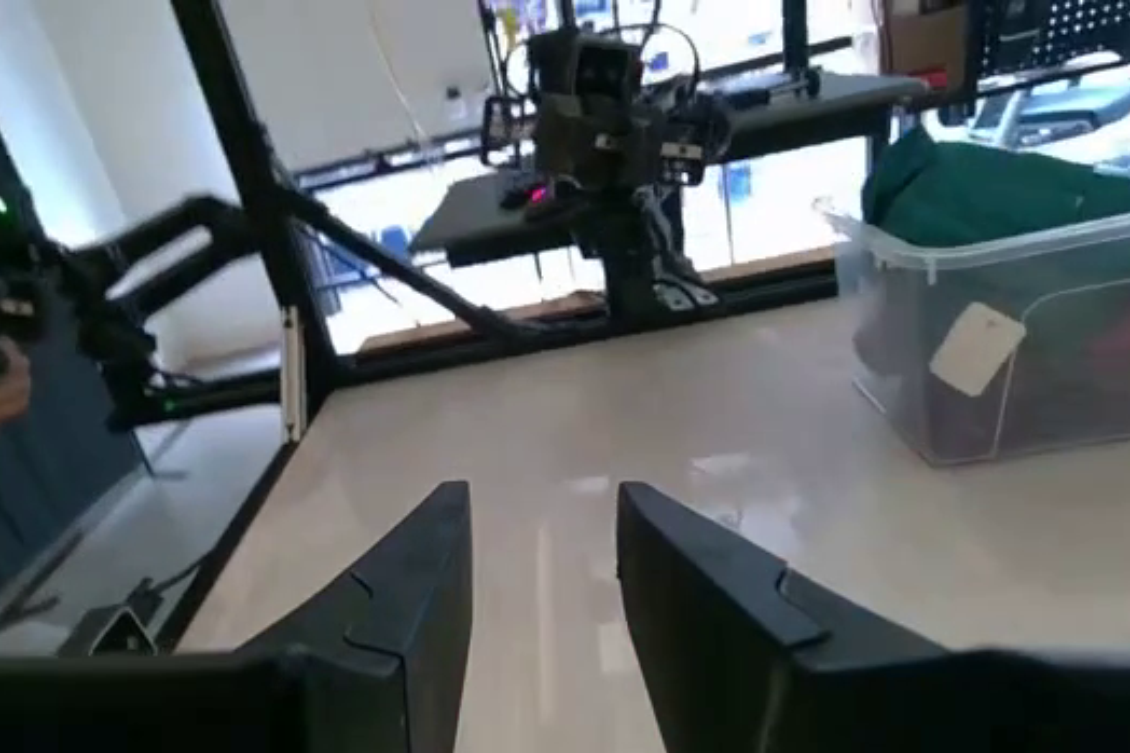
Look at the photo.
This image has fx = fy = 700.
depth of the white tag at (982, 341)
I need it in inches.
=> About 16.1 inches
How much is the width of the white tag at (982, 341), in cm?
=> About 5.0 centimetres
